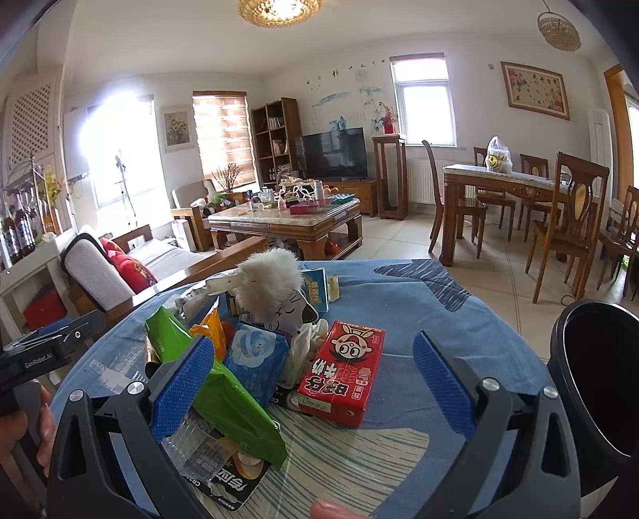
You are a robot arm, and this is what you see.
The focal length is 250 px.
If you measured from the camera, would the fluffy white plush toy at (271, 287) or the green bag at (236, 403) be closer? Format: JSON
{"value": "green bag"}

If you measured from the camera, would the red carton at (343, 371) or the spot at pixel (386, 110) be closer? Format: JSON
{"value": "red carton at (343, 371)"}

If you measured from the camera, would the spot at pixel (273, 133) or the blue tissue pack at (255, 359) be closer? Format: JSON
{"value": "blue tissue pack at (255, 359)"}

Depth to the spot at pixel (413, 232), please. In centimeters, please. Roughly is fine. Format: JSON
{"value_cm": 249}

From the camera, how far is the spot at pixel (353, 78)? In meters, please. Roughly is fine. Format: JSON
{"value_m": 2.84}

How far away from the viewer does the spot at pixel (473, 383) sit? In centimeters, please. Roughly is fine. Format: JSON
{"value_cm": 6}

